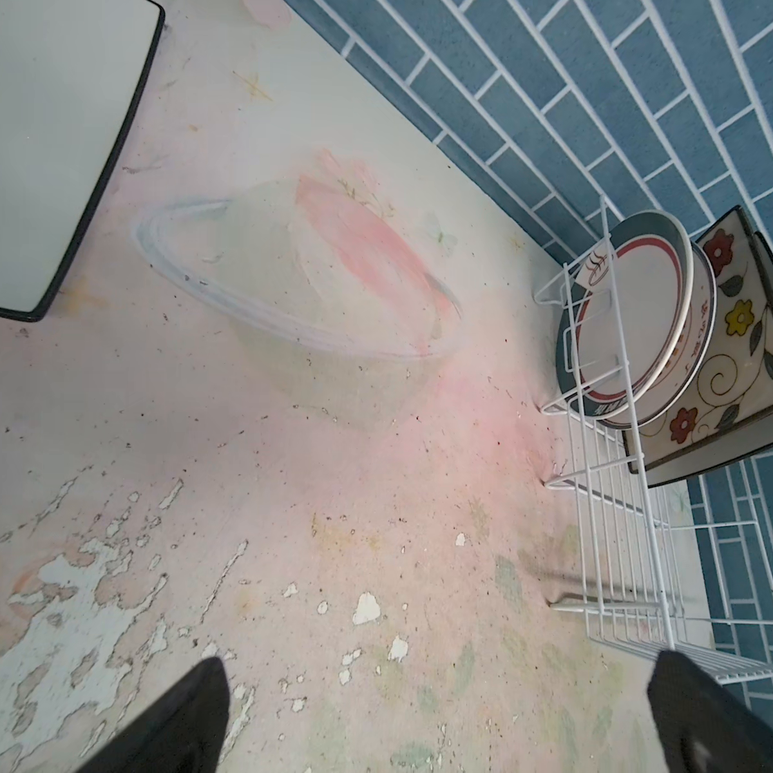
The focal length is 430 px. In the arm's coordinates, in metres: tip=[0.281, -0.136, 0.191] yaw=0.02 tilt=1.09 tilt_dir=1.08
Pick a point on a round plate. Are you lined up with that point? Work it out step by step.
Round plate: pixel (676, 374)
Where the gripper would land if lowered straight down: (192, 637)
Error right in the picture: about 0.323 m
Error up in the picture: about 0.198 m
Picture right, in the arm's axes = (cos(yaw), sin(yaw)) = (cos(0.02), sin(0.02)) = (1.000, 0.020)
Picture up, in the arm's axes = (-sin(yaw), cos(yaw)) = (-0.020, 1.000)
Move = error right * picture right + error up * picture up = 0.323 * (1.000, 0.020) + 0.198 * (-0.020, 1.000) = (0.319, 0.204) m
Goal = tip + move = (0.281, -0.136) + (0.319, 0.204) = (0.600, 0.068) m
Length of the move = sqrt(0.319^2 + 0.204^2) = 0.379 m
Lined up (within 0.02 m)? 0.379 >= 0.02, so no
